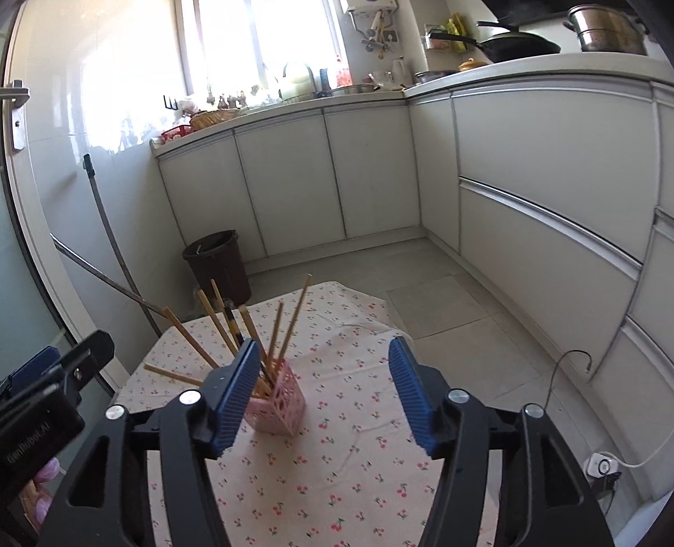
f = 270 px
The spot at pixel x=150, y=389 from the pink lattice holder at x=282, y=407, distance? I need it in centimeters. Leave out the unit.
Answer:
33.6
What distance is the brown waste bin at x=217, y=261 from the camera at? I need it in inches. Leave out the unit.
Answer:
39.5
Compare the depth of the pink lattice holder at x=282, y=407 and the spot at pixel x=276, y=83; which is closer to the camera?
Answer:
pink lattice holder at x=282, y=407
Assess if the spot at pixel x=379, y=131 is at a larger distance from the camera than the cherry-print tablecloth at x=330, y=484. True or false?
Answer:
True
